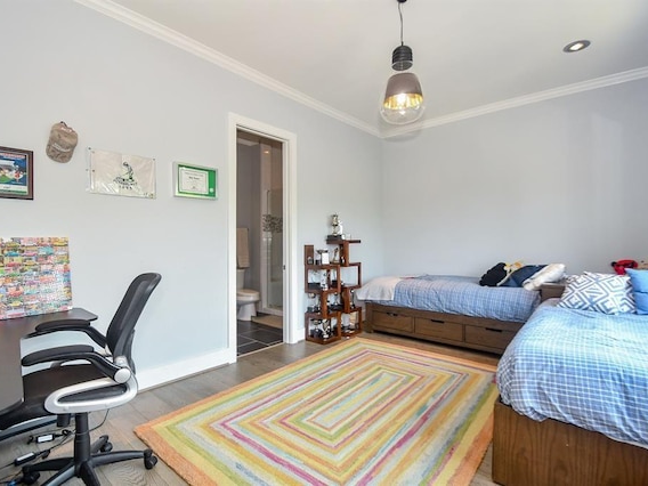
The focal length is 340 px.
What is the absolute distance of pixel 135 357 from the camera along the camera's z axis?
248cm

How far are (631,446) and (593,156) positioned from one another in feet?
11.0

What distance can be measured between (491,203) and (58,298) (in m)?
4.48

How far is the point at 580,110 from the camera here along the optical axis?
3781 millimetres

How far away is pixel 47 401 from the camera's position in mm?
1257

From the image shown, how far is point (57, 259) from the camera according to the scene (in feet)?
6.85

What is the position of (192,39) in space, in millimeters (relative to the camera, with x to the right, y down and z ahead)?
(-1083, -1667, 2754)

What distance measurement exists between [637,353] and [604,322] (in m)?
0.65

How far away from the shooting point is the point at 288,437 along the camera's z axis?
1.93 meters

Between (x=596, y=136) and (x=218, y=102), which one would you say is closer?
(x=218, y=102)

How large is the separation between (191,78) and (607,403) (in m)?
3.34

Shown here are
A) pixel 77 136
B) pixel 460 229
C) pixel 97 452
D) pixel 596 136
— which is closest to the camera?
pixel 97 452

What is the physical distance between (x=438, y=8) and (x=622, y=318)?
2390 millimetres

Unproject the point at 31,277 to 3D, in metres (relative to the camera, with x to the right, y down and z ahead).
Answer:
(-1.74, 0.21, 1.96)

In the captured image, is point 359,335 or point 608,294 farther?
point 359,335

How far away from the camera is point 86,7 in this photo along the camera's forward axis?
7.33 feet

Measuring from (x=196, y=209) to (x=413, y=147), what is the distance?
132 inches

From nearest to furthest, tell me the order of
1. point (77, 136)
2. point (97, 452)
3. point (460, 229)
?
point (97, 452), point (77, 136), point (460, 229)

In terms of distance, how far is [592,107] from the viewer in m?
3.72

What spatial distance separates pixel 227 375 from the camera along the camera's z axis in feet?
9.29

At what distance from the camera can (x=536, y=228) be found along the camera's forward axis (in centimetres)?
406

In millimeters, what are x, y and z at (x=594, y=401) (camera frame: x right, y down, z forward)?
(1093, 639, 1413)
